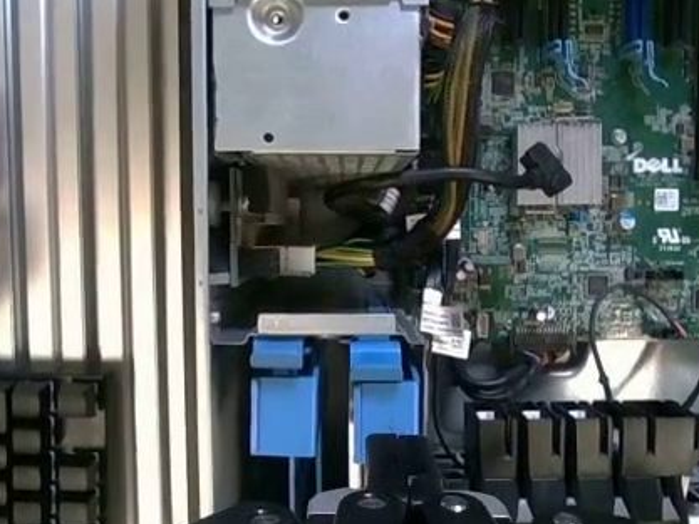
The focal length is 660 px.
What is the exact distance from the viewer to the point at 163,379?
1.214ft

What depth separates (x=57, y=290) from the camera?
0.370m

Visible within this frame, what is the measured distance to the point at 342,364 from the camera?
0.770ft

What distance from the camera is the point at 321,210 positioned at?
350 millimetres

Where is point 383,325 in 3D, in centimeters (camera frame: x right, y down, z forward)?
(1.1, 2.1, 21.2)

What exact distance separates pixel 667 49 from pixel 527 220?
0.115 metres

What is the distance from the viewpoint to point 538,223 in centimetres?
35.1

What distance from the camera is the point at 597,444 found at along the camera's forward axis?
28.0cm

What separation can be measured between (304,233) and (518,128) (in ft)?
0.404

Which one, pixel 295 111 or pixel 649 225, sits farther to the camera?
pixel 649 225

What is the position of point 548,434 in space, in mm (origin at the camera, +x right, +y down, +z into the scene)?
(85, 73, 278)

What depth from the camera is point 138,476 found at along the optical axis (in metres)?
0.370

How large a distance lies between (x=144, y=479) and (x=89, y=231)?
0.143 metres

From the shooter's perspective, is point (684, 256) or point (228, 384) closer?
point (228, 384)

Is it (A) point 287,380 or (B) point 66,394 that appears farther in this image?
(B) point 66,394

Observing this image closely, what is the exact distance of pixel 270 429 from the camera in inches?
8.42

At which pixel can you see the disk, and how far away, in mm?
(386, 395), 213 mm

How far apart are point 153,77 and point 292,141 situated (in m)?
0.199
